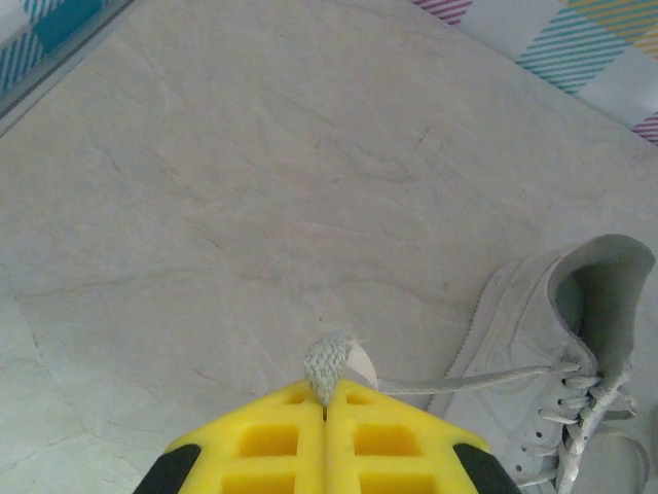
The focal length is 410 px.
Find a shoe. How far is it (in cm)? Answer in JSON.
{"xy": [556, 311], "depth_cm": 28.2}
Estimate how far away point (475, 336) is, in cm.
35.3
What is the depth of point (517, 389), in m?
0.28
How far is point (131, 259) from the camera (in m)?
0.31
